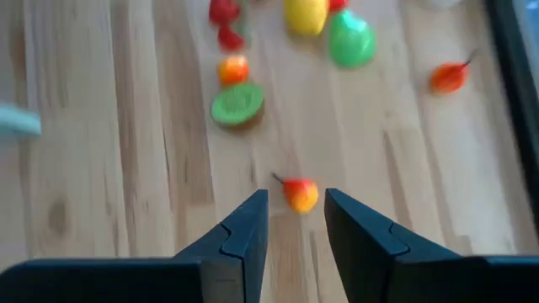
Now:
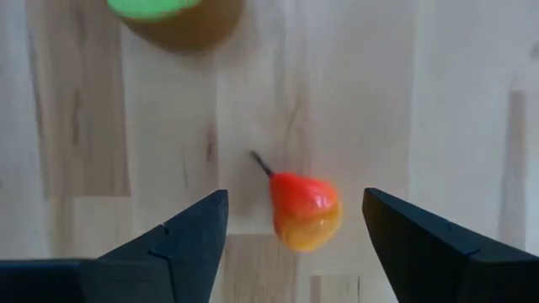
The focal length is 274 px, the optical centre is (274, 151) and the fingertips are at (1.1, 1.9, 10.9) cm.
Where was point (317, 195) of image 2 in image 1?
[306, 185]
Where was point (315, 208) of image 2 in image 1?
[306, 191]
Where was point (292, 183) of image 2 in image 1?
[293, 183]
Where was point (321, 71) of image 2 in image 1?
[298, 132]
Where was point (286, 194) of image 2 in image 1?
[292, 188]
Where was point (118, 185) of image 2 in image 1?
[208, 198]
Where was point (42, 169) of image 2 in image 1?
[169, 196]
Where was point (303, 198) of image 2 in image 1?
[300, 187]
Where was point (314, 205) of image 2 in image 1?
[305, 190]
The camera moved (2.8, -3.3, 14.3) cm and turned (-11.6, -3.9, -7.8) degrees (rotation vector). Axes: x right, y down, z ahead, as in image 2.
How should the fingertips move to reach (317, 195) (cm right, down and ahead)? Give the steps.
In image 1: (306, 185)
Lens distortion: small
Without the rotation = (306, 185) rotated by (11.6, 3.9, 7.8) degrees = (324, 135)
Parallax in y = 135 - 195 = -60 px
Pixels from centre = 135 - 151 = -16 px
Depth = (focal length * move down - pixels from centre * move ahead) / parallax = (274 * (-3.3) - (-16) * 14.3) / (-60) = (-904.2 - (-228.8)) / (-60) = -675.4 / (-60) = 11.3 cm
Right of the camera = (x - centre x) * depth / focal length = (317 - 274) * 11.3 / 274 = 1.8 cm
Down from the camera = (y - centre y) * depth / focal length = (195 - 151) * 11.3 / 274 = 1.8 cm
Offset = (right, down, depth) - fingertips = (1.8, 1.8, 11.3) - (1.1, 1.9, 10.9) = (0.7, -0.1, 0.4) cm
Between the fingers? yes
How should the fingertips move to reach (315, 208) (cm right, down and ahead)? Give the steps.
In image 1: (306, 191)
Lens distortion: small
Without the rotation = (306, 191) rotated by (11.6, 3.9, 7.8) degrees = (323, 141)
Parallax in y = 141 - 208 = -67 px
Pixels from centre = 141 - 151 = -10 px
Depth = (focal length * move down - pixels from centre * move ahead) / parallax = (274 * (-3.3) - (-10) * 14.3) / (-67) = (-904.2 - (-143)) / (-67) = -761.2 / (-67) = 11.4 cm
Right of the camera = (x - centre x) * depth / focal length = (315 - 274) * 11.4 / 274 = 1.7 cm
Down from the camera = (y - centre y) * depth / focal length = (208 - 151) * 11.4 / 274 = 2.4 cm
Offset = (right, down, depth) - fingertips = (1.7, 2.4, 11.4) - (1.1, 1.9, 10.9) = (0.6, 0.5, 0.5) cm
Between the fingers? yes
